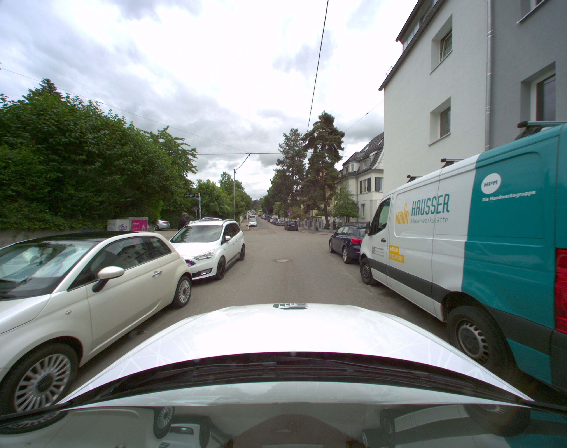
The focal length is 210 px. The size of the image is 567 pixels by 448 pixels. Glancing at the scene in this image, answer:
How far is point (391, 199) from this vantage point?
4162 millimetres

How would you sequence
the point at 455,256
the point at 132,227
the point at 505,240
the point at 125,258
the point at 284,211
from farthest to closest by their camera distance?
the point at 284,211, the point at 132,227, the point at 125,258, the point at 455,256, the point at 505,240

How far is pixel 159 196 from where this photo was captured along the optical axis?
9.53m

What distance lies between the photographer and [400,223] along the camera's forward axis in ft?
12.1

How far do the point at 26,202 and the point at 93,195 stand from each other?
1.40 metres

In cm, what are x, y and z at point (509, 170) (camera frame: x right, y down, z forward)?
(197, -46, 188)

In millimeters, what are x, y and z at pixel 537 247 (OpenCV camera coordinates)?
(1889, 182, 1600)

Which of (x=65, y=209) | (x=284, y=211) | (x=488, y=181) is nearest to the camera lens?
(x=488, y=181)

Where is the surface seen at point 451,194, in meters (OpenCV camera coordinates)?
(1.97, -0.33, 2.55)

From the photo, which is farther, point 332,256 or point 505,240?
point 332,256

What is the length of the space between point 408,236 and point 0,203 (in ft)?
30.2

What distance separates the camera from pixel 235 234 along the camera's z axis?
7818mm

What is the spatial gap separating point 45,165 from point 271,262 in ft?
24.2

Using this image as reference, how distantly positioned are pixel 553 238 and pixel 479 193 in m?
0.80

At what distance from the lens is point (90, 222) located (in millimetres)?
7394

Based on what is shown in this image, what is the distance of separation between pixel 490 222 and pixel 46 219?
376 inches

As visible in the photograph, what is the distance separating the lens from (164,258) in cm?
358

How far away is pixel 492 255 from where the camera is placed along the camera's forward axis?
76.2 inches

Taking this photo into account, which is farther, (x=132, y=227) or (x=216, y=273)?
(x=132, y=227)

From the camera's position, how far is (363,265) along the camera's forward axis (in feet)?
18.3

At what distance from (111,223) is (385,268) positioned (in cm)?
942

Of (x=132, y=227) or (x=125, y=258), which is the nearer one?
(x=125, y=258)

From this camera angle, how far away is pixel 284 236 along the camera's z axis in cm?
1987
